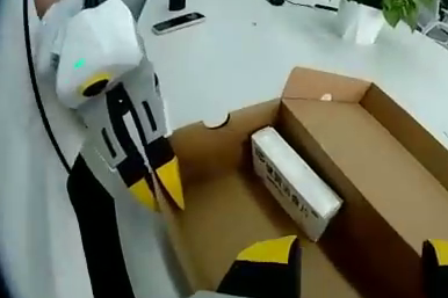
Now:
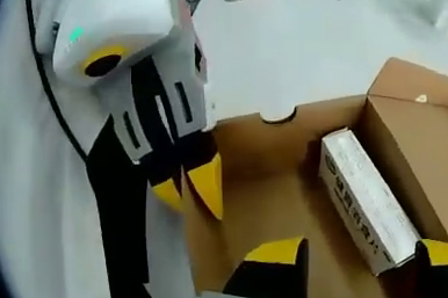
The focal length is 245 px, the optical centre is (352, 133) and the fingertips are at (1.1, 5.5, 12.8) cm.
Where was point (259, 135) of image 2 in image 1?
[203, 139]
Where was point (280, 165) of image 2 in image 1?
[221, 163]
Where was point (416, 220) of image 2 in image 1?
[339, 193]
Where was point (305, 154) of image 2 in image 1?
[241, 152]
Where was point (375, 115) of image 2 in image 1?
[290, 114]
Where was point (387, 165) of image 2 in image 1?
[307, 153]
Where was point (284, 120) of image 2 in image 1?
[222, 124]
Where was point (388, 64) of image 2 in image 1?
[293, 72]
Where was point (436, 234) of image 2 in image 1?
[359, 204]
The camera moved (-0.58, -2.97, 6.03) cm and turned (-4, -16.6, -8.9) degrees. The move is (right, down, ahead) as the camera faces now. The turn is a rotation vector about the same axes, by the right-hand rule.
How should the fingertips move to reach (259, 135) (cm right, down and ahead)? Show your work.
Match in image 1: (203, 139)
Lens distortion: too large to triangulate
Depth by eye ≈ 18.5 cm
Right of the camera ≈ -7.4 cm
Down from the camera ≈ 0.1 cm
From the fingertips = (right, down, depth) - fingertips = (-7.4, 0.1, 18.5) - (1.1, 5.5, 12.8) = (-8.5, -5.4, 5.7) cm
Would closing now pinch that exact spot? no
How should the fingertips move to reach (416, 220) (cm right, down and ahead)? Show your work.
Match in image 1: (339, 193)
Lens distortion: too large to triangulate
Depth by eye ≈ 16.5 cm
Right of the camera ≈ 4.6 cm
Down from the camera ≈ 6.3 cm
From the fingertips = (right, down, depth) - fingertips = (4.6, 6.3, 16.5) - (1.1, 5.5, 12.8) = (3.5, 0.8, 3.7) cm
Would closing now pinch that exact spot? no
